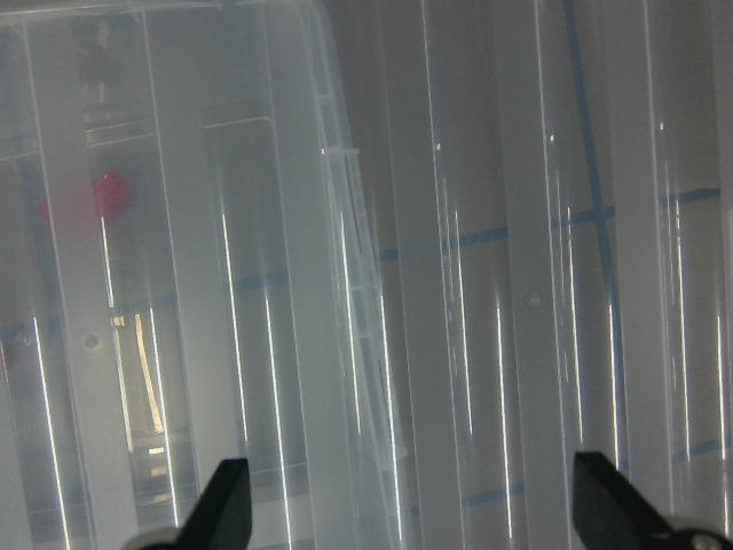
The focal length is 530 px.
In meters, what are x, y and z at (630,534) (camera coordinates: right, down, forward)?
(0.057, 0.056, 0.114)

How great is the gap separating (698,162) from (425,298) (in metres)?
0.280

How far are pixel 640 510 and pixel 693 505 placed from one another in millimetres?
501

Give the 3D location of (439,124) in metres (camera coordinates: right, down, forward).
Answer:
(0.062, -0.134, 0.466)

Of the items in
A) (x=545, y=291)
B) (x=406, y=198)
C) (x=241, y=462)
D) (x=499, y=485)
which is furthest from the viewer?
(x=499, y=485)

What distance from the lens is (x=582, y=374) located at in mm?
493

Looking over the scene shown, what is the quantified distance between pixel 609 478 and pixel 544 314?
229 millimetres

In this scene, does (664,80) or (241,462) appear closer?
(241,462)

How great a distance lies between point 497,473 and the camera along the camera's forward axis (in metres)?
0.497

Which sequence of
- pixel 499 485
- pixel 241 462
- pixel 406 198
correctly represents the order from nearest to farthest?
pixel 241 462 < pixel 406 198 < pixel 499 485

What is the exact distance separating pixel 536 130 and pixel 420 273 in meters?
0.164

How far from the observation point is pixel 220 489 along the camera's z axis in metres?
0.130

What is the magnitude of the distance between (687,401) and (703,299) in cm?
9.8

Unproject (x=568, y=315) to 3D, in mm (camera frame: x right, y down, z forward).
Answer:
(184, 36, 489)

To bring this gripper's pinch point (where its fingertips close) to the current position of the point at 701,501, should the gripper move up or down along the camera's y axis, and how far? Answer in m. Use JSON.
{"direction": "down", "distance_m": 0.161}

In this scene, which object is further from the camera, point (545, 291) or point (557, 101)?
point (557, 101)

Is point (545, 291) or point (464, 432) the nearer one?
point (545, 291)

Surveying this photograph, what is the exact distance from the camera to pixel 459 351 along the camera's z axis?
484 mm

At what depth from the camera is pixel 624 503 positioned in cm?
12.2

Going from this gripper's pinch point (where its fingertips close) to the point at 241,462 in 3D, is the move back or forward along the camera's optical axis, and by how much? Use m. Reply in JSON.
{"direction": "back", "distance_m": 0.019}

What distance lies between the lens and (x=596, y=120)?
0.476m

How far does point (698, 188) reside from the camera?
19.16 inches

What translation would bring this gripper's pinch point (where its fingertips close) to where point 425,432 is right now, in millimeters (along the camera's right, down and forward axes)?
(40, 85, 326)

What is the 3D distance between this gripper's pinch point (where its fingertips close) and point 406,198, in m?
0.332

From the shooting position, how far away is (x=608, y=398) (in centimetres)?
49.7

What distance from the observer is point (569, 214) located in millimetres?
482

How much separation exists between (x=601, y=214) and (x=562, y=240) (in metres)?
0.043
